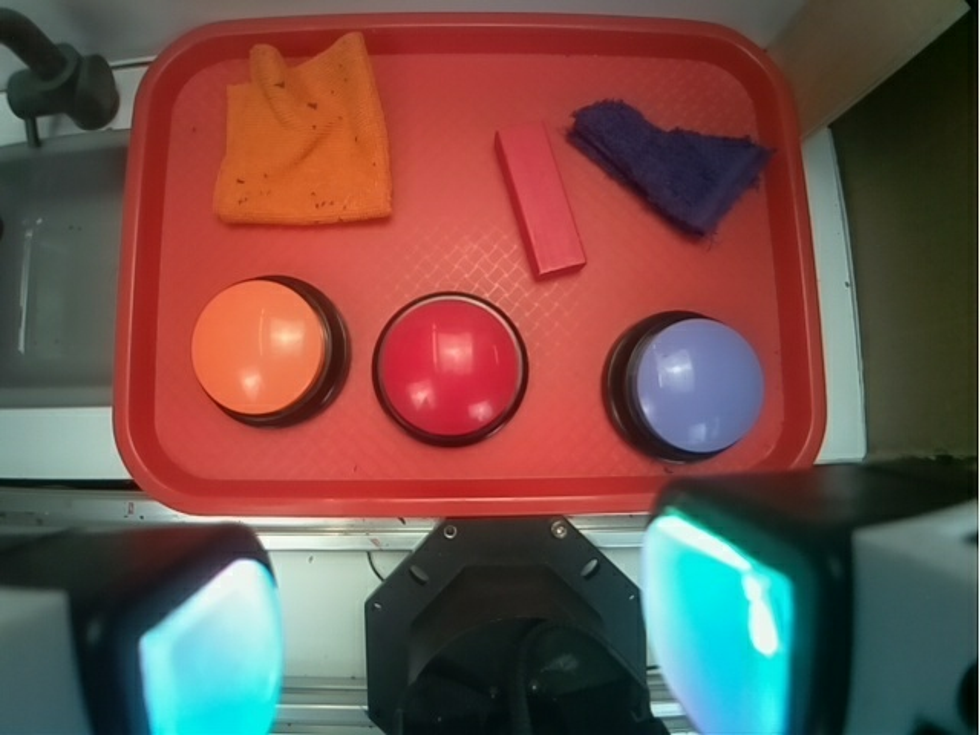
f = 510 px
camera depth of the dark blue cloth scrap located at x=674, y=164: 29cm
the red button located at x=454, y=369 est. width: 8cm
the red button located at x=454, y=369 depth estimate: 26cm
